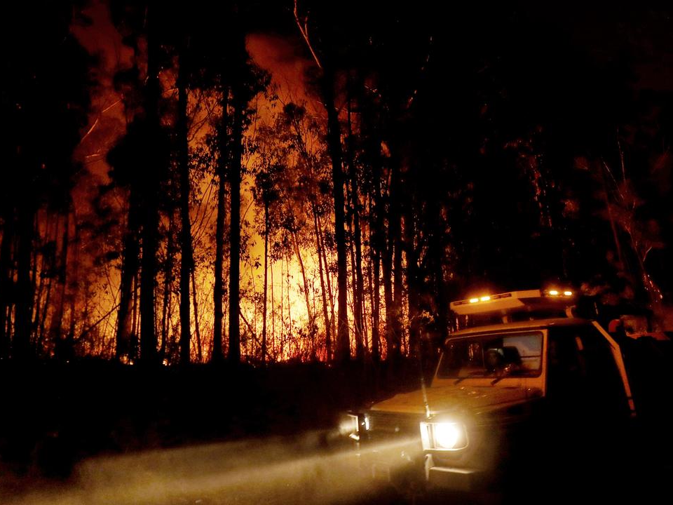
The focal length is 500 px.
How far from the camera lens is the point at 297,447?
7926 mm

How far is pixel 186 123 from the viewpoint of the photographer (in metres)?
11.6

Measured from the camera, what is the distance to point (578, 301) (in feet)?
16.5

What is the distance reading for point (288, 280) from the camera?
50.1 feet

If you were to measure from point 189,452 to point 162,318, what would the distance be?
7.45m

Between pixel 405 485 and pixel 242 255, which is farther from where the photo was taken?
pixel 242 255

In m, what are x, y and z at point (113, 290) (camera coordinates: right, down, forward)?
(-6.81, 1.17, 15.77)

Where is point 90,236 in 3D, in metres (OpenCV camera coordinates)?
(-7.44, -0.50, 15.60)

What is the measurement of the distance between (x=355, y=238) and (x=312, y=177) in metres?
2.55

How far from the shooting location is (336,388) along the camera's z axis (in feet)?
39.2

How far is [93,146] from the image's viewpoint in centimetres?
1400

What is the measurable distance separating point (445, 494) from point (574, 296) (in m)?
2.64

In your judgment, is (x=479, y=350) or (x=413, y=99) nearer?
(x=479, y=350)

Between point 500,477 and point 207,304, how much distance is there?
12441 millimetres

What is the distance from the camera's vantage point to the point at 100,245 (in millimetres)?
15853

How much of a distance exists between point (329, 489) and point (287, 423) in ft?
14.0

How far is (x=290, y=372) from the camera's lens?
13.4 meters

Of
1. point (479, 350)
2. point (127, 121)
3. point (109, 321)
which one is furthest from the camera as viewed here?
point (109, 321)

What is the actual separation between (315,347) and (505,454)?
11.7 metres

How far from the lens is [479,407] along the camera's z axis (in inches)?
141

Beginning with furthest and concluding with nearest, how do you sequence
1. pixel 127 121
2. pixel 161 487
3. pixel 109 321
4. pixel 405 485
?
pixel 109 321 → pixel 127 121 → pixel 161 487 → pixel 405 485

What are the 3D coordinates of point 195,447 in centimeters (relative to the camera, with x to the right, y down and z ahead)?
(-214, 299, 781)

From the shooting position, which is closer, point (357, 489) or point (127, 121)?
point (357, 489)
